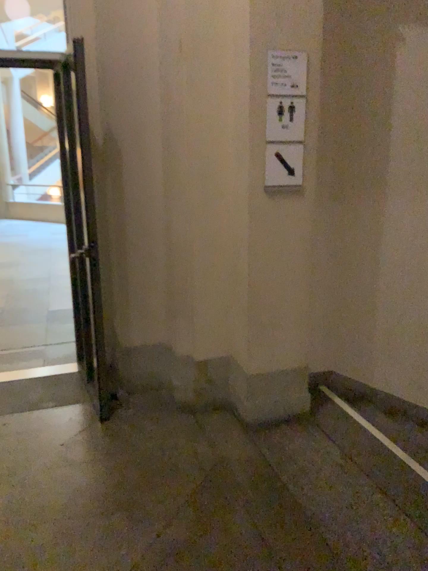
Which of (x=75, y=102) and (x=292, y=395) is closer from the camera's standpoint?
(x=75, y=102)

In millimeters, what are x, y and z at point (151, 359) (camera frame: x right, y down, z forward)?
(-425, 505, 3209)

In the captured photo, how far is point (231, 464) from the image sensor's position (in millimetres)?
2463

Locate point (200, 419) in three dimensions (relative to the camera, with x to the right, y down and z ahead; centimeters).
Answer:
(-9, 82, 289)

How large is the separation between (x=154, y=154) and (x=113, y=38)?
0.66m

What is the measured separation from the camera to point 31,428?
9.18 ft

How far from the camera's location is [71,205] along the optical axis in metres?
2.56

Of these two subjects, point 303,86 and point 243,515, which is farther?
point 303,86

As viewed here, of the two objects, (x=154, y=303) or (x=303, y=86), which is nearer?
(x=303, y=86)

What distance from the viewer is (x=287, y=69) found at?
2369 millimetres

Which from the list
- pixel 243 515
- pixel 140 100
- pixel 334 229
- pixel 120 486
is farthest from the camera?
pixel 334 229

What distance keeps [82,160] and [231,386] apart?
1525 mm

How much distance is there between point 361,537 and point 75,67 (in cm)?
254

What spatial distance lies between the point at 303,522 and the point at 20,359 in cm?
260

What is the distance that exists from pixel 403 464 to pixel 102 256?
2.06m

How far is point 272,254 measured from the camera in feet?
8.50

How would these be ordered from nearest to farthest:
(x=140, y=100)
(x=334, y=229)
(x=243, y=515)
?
(x=243, y=515) < (x=140, y=100) < (x=334, y=229)

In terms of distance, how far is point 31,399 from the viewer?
3.14 m

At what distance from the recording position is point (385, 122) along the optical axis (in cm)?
302

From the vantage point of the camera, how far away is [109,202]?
2.89 metres

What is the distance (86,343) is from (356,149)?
213 cm

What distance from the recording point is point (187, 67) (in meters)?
2.54

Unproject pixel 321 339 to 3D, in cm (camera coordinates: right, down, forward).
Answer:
(72, 38, 326)
